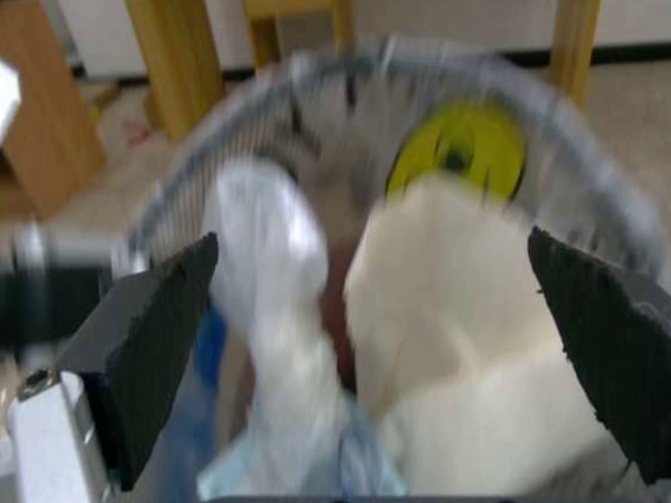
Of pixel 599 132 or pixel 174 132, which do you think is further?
pixel 174 132

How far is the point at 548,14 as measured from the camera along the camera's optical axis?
4.135 ft

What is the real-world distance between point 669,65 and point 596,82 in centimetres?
22.9

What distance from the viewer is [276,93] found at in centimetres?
16.2

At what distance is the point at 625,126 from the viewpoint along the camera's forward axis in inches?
40.44

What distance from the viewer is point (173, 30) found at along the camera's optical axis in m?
1.359

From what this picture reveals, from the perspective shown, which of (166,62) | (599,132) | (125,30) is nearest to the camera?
(599,132)

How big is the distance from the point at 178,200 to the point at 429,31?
4.692 feet

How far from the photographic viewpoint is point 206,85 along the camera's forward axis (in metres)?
1.543

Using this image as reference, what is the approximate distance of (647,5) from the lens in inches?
46.40

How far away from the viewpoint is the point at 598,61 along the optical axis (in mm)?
1287

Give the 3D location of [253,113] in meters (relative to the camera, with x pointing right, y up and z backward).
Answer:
(-0.035, 0.045, -0.165)

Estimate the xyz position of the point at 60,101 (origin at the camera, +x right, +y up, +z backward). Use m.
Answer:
(-0.893, 0.367, -1.262)

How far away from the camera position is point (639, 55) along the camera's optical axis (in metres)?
1.239

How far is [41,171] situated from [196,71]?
1.889ft

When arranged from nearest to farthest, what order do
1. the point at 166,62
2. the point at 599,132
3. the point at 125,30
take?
1. the point at 599,132
2. the point at 166,62
3. the point at 125,30

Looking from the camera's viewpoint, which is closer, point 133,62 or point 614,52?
point 614,52

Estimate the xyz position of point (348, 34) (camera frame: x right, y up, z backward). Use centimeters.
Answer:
(4.6, 58.5, -137.5)

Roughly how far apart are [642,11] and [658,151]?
49.3 centimetres

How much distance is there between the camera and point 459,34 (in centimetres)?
137.9

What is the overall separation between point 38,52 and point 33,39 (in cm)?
2.7

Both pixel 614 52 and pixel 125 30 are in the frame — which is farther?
pixel 125 30

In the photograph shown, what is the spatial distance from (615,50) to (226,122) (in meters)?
1.542
